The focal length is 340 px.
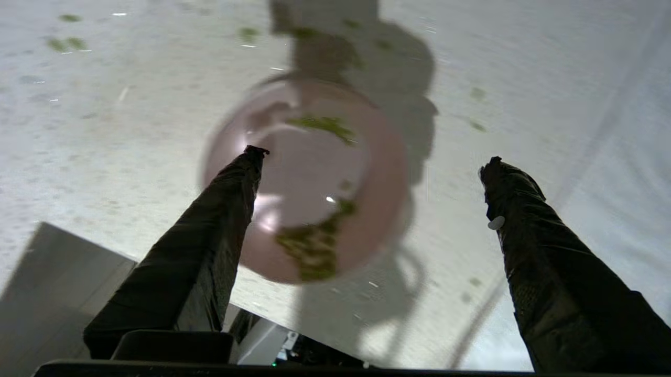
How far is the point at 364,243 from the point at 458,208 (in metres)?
0.077

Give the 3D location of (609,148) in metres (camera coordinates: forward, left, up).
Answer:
(0.279, -0.221, 0.036)

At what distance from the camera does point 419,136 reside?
0.237 meters

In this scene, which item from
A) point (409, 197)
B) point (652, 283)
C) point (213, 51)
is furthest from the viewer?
point (652, 283)

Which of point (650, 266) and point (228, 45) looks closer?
point (228, 45)

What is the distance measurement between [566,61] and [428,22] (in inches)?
4.50

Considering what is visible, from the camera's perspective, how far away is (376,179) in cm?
24.0

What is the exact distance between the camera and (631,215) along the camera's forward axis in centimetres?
30.4

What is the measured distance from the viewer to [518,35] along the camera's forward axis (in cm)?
23.5

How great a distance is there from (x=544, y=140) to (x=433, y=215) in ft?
0.339

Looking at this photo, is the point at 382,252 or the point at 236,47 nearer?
the point at 236,47

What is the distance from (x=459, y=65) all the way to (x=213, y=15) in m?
0.154

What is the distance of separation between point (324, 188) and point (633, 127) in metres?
0.256

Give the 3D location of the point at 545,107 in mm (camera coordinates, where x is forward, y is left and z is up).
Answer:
(255, -155, 64)

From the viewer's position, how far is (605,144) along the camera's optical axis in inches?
10.91

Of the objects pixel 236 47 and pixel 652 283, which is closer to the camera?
pixel 236 47

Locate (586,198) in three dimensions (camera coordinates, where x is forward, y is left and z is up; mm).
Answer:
(288, -209, -4)

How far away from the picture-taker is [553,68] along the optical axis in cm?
24.8

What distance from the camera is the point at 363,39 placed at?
20.9cm

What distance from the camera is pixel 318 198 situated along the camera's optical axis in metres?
0.237

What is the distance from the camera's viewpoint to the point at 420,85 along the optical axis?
0.227 metres

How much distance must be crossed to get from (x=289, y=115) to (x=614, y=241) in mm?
307

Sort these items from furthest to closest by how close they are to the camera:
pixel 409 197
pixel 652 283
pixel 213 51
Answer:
pixel 652 283
pixel 409 197
pixel 213 51
